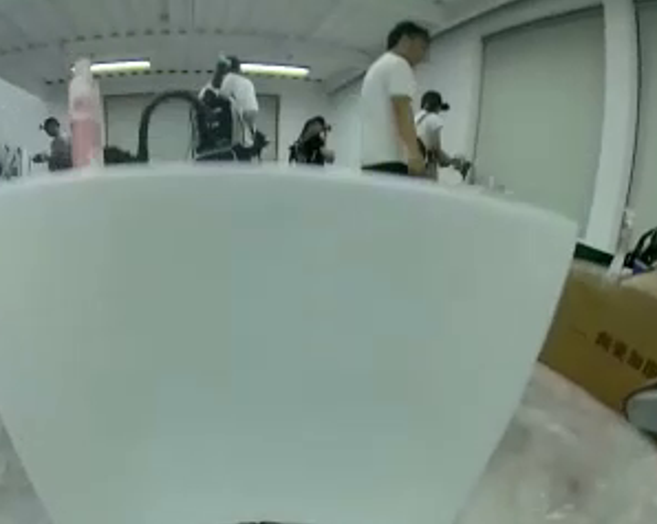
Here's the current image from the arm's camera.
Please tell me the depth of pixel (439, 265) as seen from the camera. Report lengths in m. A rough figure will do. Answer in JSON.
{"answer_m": 0.36}
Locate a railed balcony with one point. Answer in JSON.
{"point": null}
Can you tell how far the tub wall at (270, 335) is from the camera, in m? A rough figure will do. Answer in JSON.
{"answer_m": 0.31}
